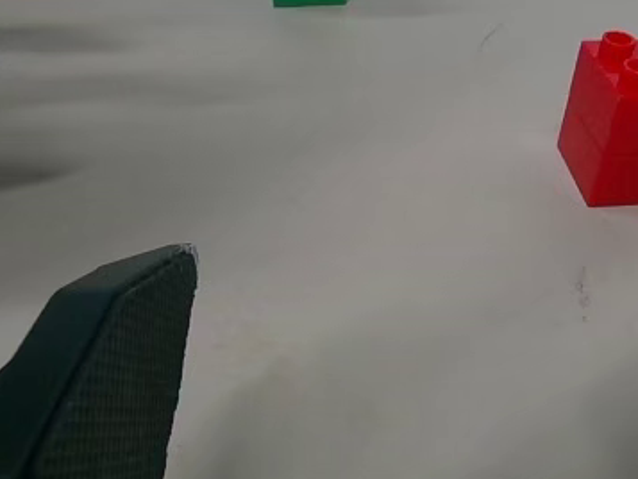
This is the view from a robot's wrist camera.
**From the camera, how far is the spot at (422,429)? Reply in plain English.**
The depth at the spot at (422,429) is 13.3 centimeters.

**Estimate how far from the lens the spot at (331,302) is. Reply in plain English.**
The distance from the camera to the spot at (331,302) is 15.9 centimeters.

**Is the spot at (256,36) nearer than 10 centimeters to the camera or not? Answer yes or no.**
no

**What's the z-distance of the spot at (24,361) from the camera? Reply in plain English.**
Along the camera's viewing axis, the spot at (24,361) is 6.9 centimeters out.

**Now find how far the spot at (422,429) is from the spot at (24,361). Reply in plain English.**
distance from the spot at (24,361) to the spot at (422,429) is roughly 8.3 centimeters

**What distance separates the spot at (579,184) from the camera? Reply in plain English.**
As far as I can tell, the spot at (579,184) is 18.8 centimeters from the camera.

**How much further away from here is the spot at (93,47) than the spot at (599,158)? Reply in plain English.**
The extra depth of the spot at (93,47) over the spot at (599,158) is 7.8 centimeters.

